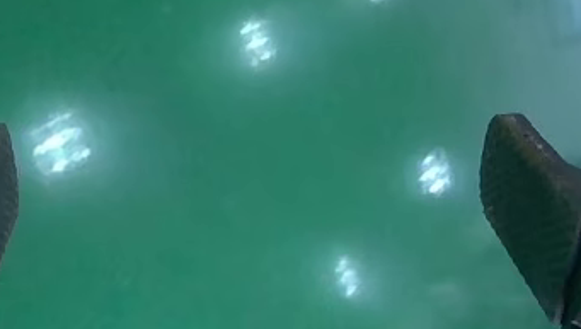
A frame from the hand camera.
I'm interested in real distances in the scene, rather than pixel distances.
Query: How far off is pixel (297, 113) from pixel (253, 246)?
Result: 0.195 metres.
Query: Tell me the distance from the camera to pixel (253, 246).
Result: 0.858 metres.
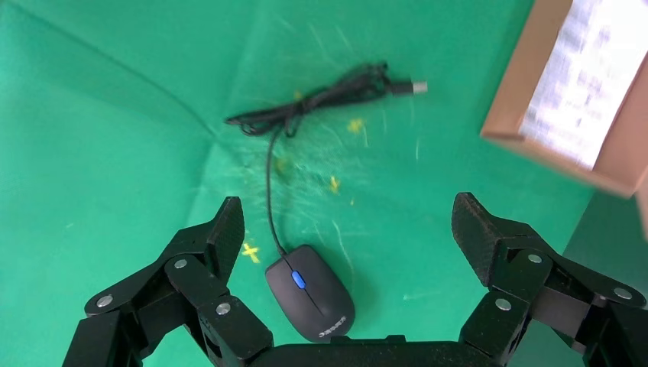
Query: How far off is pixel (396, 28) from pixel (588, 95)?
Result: 0.248 metres.
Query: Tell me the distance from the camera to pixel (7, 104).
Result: 0.232 metres.
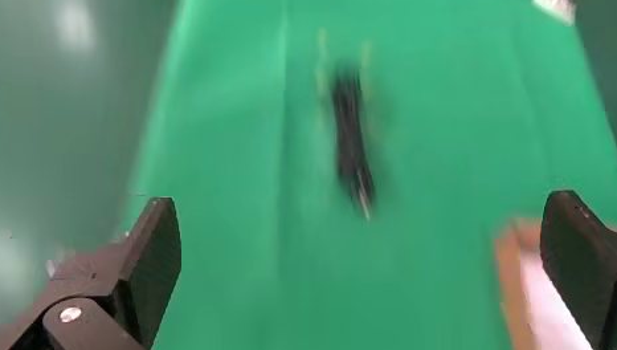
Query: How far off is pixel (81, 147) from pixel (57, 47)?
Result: 0.126 metres.
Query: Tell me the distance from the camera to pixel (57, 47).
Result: 0.598 metres.
